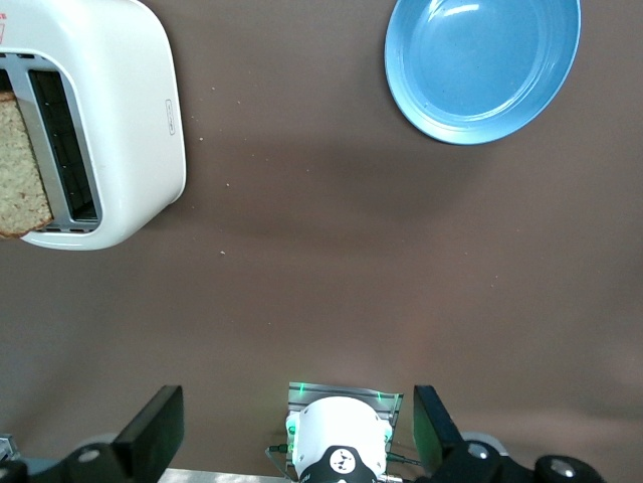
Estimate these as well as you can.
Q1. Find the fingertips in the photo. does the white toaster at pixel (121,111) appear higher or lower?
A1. higher

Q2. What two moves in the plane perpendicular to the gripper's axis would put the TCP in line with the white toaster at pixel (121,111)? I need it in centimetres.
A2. 16.5 cm left; 16.2 cm up

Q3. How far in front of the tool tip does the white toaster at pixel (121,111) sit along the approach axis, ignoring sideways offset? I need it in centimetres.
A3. 18.2 cm

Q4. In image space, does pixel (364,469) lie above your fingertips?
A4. no

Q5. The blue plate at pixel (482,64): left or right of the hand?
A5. right

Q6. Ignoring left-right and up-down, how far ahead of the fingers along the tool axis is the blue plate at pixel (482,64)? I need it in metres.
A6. 0.286 m

